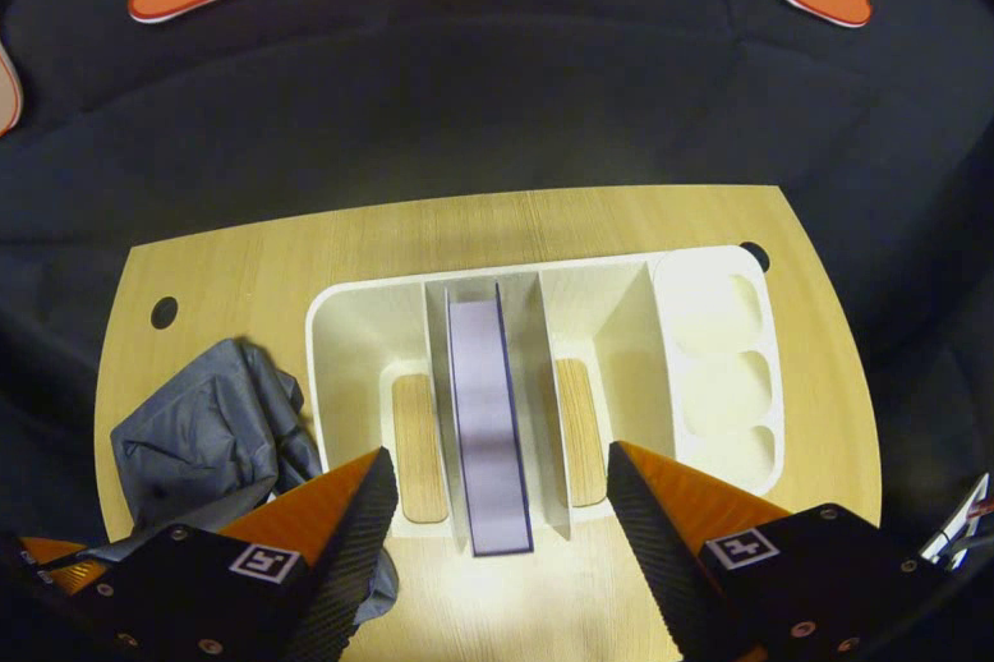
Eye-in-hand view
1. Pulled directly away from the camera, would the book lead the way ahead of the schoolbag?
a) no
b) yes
a)
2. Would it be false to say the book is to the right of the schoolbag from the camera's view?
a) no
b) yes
a)
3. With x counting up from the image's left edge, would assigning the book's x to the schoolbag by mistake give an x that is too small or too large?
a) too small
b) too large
b)
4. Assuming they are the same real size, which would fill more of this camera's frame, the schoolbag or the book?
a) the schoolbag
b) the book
b)
